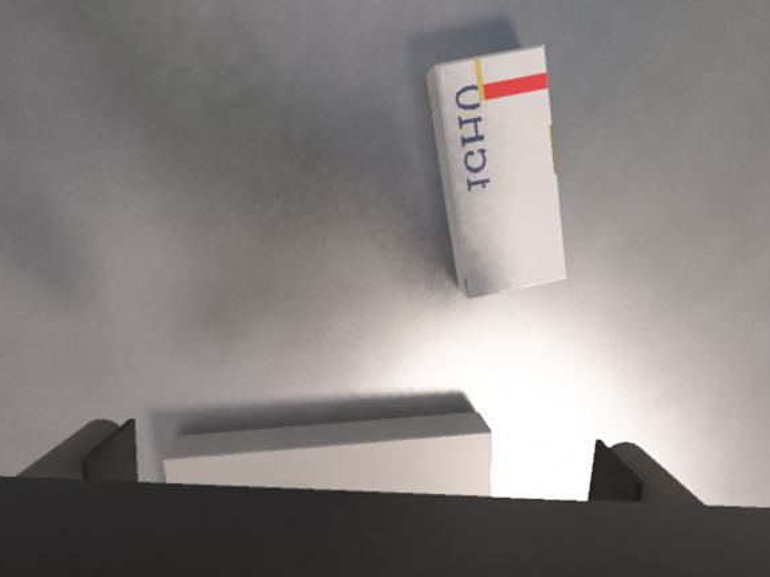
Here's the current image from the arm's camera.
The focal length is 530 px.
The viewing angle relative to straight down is 13°.
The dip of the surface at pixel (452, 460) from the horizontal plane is 0°.
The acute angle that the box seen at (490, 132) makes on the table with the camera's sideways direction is 79°.
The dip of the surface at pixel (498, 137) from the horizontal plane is 0°.
